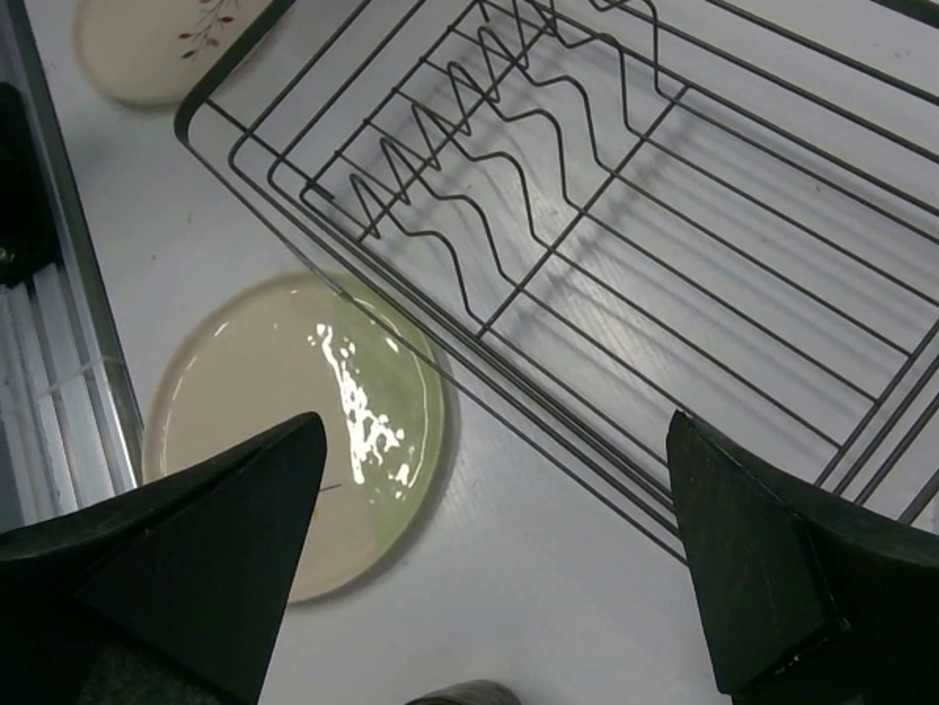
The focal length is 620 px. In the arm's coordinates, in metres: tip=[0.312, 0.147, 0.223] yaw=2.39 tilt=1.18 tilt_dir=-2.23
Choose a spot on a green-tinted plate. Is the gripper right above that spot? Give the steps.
Green-tinted plate: at (295, 371)
Going straight down, the gripper lands at: (588, 491)
Gap right in the picture: about -0.190 m
Gap up in the picture: about 0.080 m
Picture right, in the arm's axes = (cos(yaw), sin(yaw)) = (cos(2.39), sin(2.39)) = (-0.731, 0.683)
Picture up, in the arm's axes = (-sin(yaw), cos(yaw)) = (-0.683, -0.731)
Move = gap right * picture right + gap up * picture up = -0.190 * (-0.731, 0.683) + 0.080 * (-0.683, -0.731) = (0.084, -0.188) m
Goal = tip + move = (0.312, 0.147) + (0.084, -0.188) = (0.396, -0.041) m
Length of the move = sqrt(0.084^2 + (-0.188)^2) = 0.206 m
Lined up (within 0.02 m)? 0.206 >= 0.02, so no
